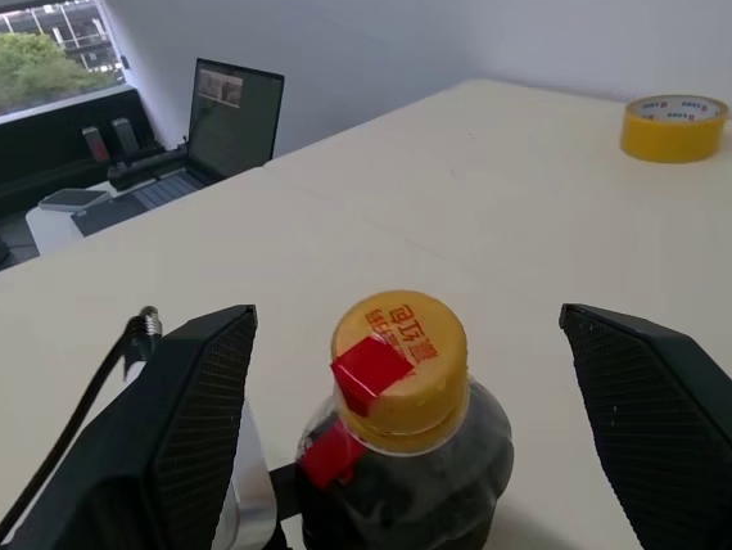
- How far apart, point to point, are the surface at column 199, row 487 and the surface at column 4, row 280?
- 52 cm
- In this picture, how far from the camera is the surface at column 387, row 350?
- 11 cm
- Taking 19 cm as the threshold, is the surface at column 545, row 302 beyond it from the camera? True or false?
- True
